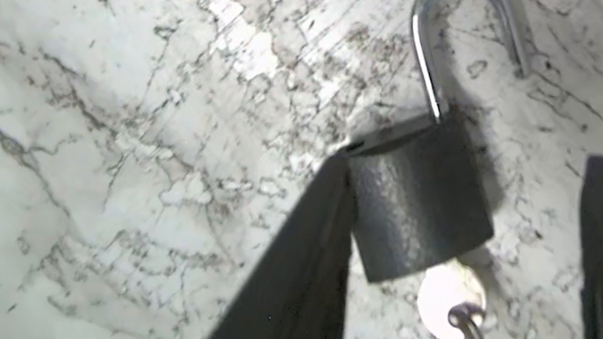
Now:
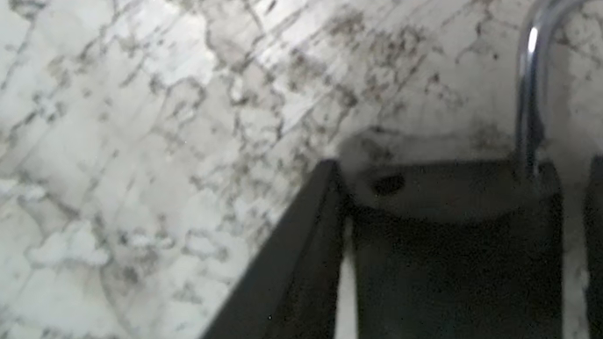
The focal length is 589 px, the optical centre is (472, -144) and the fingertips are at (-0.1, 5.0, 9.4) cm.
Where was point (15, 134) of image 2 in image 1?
[155, 115]
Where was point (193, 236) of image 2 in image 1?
[264, 181]
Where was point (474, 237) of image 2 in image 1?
[413, 151]
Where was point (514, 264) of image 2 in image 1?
[436, 166]
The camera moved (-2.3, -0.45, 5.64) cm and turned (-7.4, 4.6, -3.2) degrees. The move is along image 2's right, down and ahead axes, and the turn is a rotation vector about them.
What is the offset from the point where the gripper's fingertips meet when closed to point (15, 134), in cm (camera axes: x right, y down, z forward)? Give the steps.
Same point in image 1: (155, 115)
Lens distortion: small
Without the rotation = (155, 115) rotated by (7.4, -4.6, 3.2) degrees = (95, 20)
Shift in y = 20 − 134 = -114 px
Pixels from centre = 20 − (-144) = 164 px
Depth = (focal length × move down − pixels from centre × move ahead) ÷ shift = (589 × (-0.45) − 164 × 5.64) ÷ (-114) = (-265.05 − 924.96) ÷ (-114) = -1190.01 ÷ (-114) = 10.4 cm
Right of the camera ≈ -8.1 cm
Down from the camera ≈ 4.6 cm
Offset = (right, down, depth) − fingertips = (-8.1, 4.6, 10.4) − (-0.1, 5.0, 9.4) = (-8.0, -0.4, 1.0) cm
Between the fingers? no
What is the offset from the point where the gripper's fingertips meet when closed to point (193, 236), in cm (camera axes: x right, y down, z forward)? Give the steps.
Same point in image 1: (264, 181)
Lens distortion: small
Without the rotation = (264, 181) rotated by (7.4, -4.6, 3.2) degrees = (208, 84)
Shift in y = 84 − 236 = -152 px
Pixels from centre = 84 − (-144) = 228 px
Depth = (focal length × move down − pixels from centre × move ahead) ÷ shift = (589 × (-0.45) − 228 × 5.64) ÷ (-152) = (-265.05 − 1285.92) ÷ (-152) = -1550.97 ÷ (-152) = 10.2 cm
Right of the camera ≈ -4.9 cm
Down from the camera ≈ 6.1 cm
Offset = (right, down, depth) − fingertips = (-4.9, 6.1, 10.2) − (-0.1, 5.0, 9.4) = (-4.8, 1.1, 0.8) cm
Between the fingers? maybe
